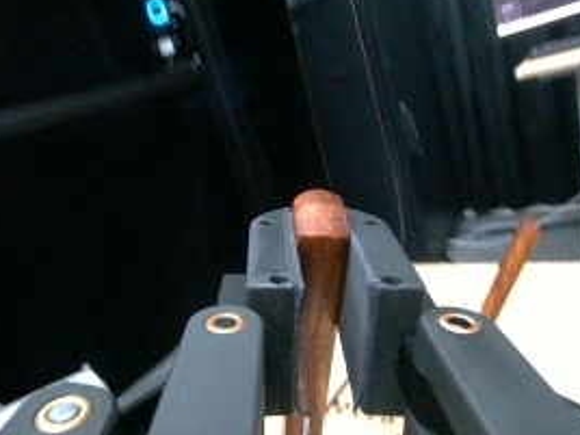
closest between point x=87, y=403 and the fork handle seen at x=319, y=284:
Point x=87, y=403.
distance from camera to point x=195, y=189:
1.5 metres.
which farther point x=115, y=107 vs point x=542, y=187:
Point x=542, y=187.
point x=230, y=87 distance from lens:
1.6 metres.
dist point x=115, y=107 to point x=87, y=403:
1.3 metres.
depth reading for point x=343, y=14:
1.6 metres.
camera-to-point x=420, y=152 distance:
1.8 metres.
